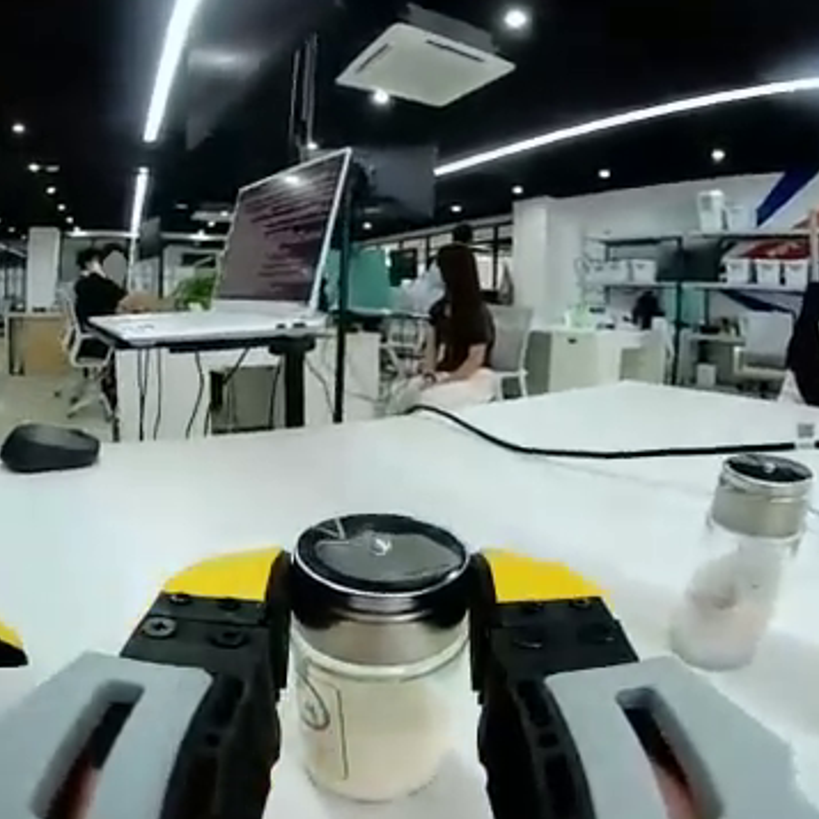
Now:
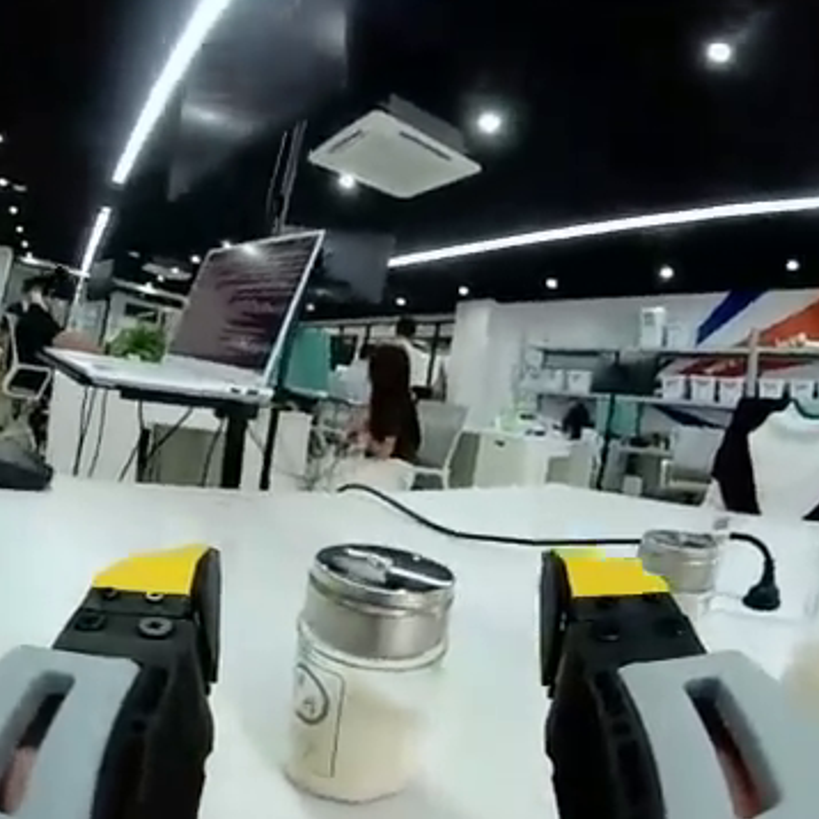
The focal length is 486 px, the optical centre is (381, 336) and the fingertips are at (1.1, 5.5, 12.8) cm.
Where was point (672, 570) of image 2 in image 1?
[754, 506]
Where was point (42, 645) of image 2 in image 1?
[109, 652]
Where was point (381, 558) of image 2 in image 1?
[388, 542]
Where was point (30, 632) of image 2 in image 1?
[97, 635]
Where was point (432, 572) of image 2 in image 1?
[440, 556]
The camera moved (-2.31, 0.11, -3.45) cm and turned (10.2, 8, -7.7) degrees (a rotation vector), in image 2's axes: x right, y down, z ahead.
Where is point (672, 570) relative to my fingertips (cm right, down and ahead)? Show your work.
Same point in image 1: (754, 506)
Lens distortion: too large to triangulate
Depth ≈ 16.9 cm
Right of the camera ≈ 13.0 cm
Down from the camera ≈ 10.4 cm
From the fingertips = (right, down, depth) - fingertips = (13.0, 10.4, 16.9) - (1.1, 5.5, 12.8) = (11.9, 4.9, 4.1) cm
Would the fingertips close on that exact spot? no
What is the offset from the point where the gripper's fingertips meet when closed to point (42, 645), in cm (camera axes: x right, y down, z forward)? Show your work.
Same point in image 1: (109, 652)
Lens distortion: too large to triangulate
Depth ≈ 14.0 cm
Right of the camera ≈ -14.8 cm
Down from the camera ≈ 13.5 cm
From the fingertips = (right, down, depth) - fingertips = (-14.8, 13.5, 14.0) - (1.1, 5.5, 12.8) = (-15.9, 8.0, 1.2) cm
Would the fingertips close on that exact spot? no
